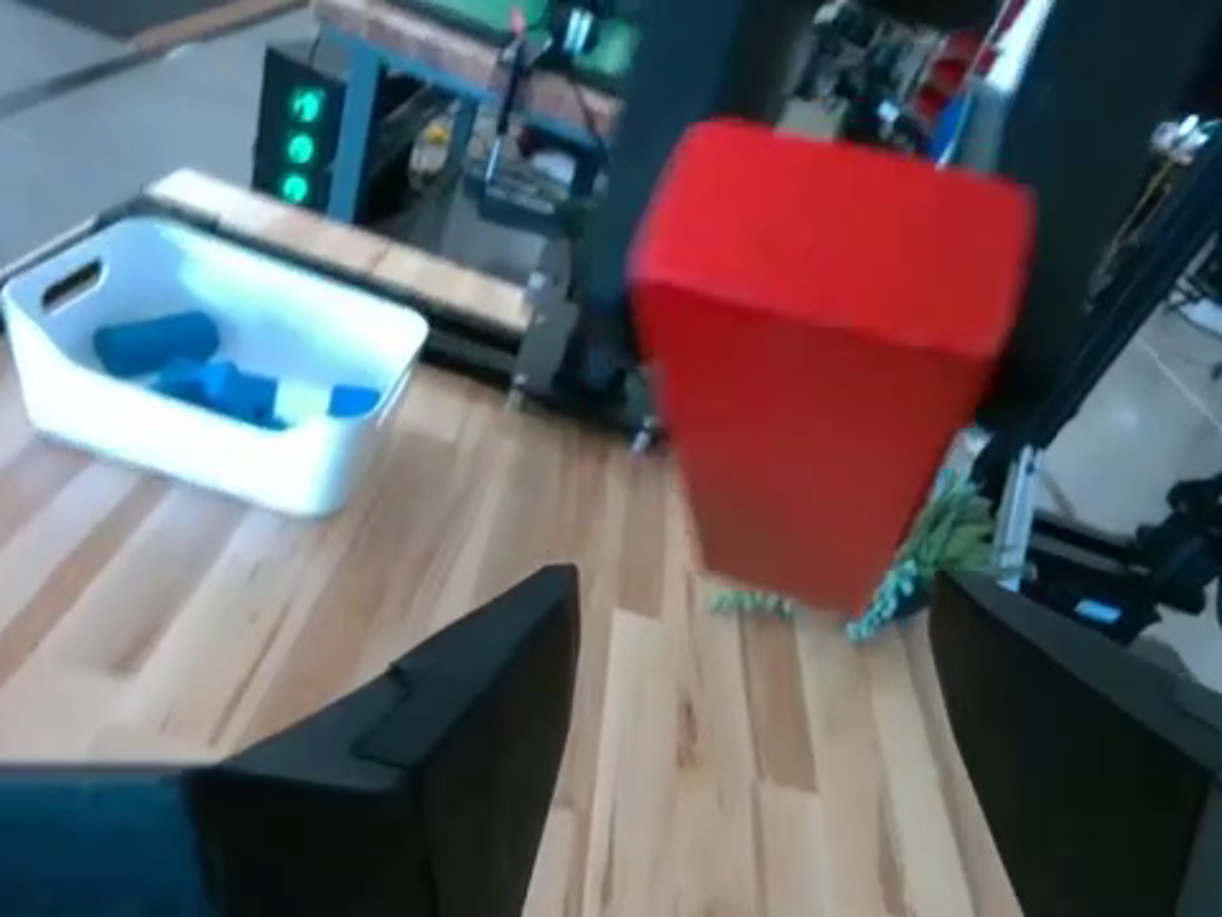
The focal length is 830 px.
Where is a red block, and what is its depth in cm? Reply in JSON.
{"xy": [828, 255], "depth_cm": 5.5}
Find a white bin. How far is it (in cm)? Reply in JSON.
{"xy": [314, 332], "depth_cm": 56.4}
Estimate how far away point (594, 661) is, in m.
0.49
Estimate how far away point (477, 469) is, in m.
0.59
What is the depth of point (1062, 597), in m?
0.82
